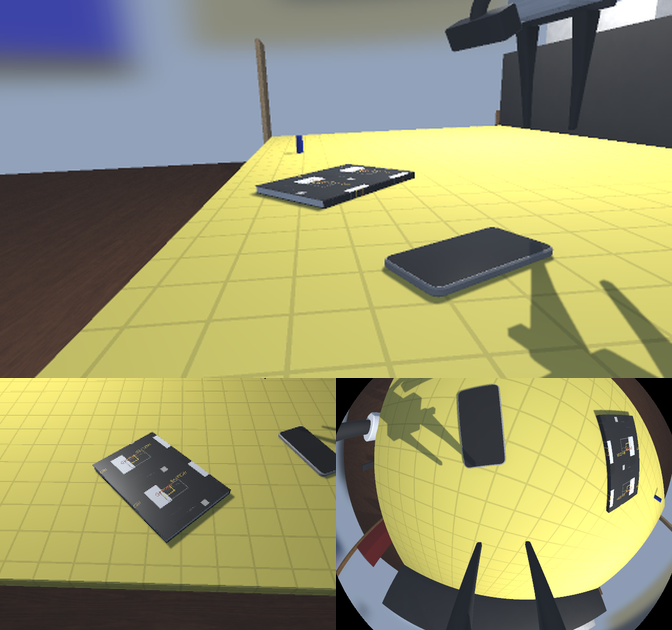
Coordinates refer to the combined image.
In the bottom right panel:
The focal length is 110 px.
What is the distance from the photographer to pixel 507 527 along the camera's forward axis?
0.238 meters

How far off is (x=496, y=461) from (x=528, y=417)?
0.092 metres

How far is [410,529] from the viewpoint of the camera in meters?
0.260

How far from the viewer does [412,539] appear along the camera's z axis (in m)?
0.280

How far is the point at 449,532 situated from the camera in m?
0.253

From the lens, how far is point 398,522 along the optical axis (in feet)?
0.825

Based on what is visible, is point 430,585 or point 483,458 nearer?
point 483,458

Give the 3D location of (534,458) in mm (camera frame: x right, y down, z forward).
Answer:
(51, -75, 173)

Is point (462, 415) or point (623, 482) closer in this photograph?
point (462, 415)

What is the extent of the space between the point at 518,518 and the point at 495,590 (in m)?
0.428

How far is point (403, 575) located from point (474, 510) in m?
0.638

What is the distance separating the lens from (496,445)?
157mm

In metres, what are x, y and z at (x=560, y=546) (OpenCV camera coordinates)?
(0.155, 0.116, 0.269)

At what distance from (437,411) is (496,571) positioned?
0.448 m

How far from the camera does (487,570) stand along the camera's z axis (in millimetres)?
327

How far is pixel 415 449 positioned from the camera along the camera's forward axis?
0.159m

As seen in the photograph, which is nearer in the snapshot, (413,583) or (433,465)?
(433,465)
